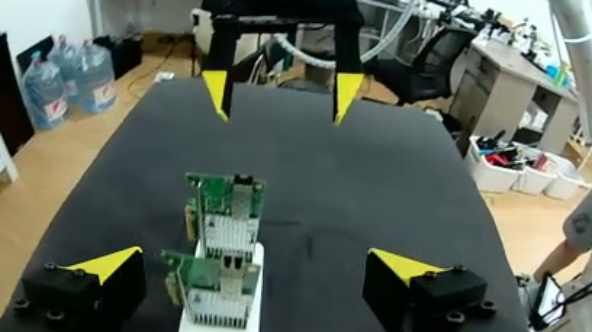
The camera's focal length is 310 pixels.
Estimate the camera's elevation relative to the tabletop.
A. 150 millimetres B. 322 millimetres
B.
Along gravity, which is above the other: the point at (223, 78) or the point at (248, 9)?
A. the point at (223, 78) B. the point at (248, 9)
B.
